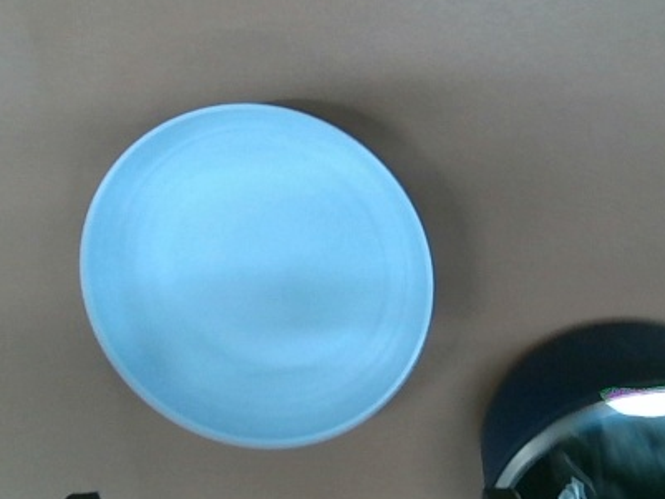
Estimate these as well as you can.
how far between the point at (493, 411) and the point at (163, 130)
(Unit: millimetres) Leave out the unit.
241
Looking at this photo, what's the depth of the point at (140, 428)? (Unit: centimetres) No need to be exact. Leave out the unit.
43
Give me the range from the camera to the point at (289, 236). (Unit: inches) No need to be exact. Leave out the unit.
15
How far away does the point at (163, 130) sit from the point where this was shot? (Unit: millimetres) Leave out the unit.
344
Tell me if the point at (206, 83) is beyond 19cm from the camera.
yes
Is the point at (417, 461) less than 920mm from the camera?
yes
